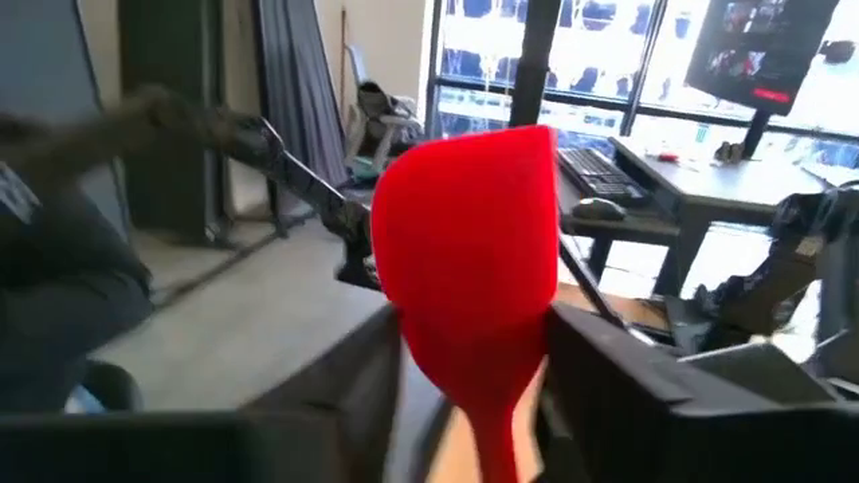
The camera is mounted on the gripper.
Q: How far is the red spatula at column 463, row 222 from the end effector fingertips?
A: 27 mm.
